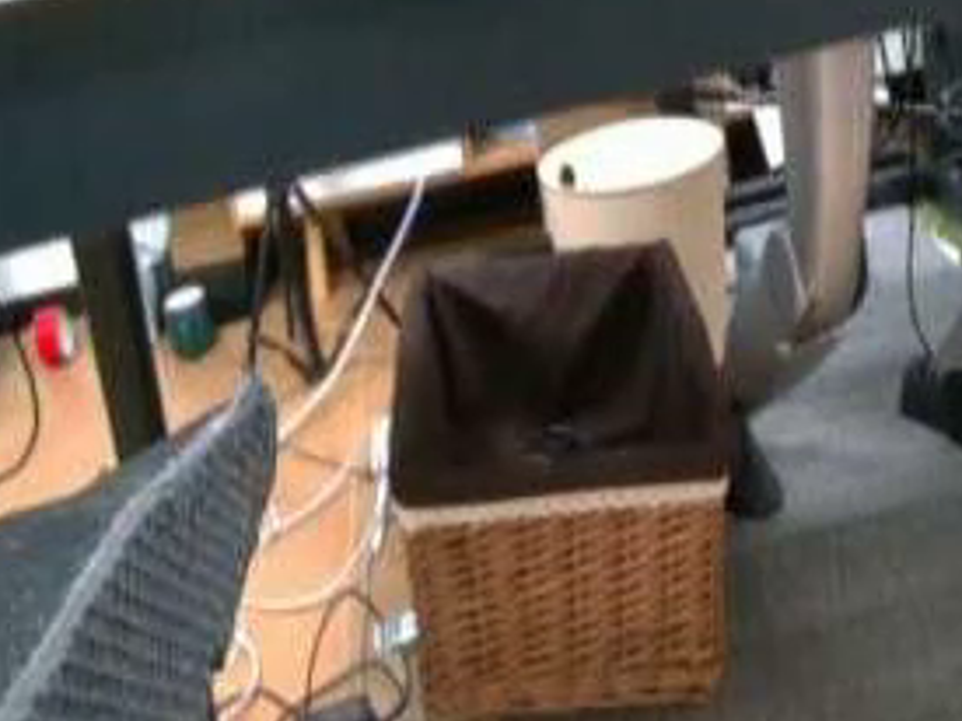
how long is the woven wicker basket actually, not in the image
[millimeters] roughly 289mm
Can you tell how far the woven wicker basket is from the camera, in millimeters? roughly 1069mm
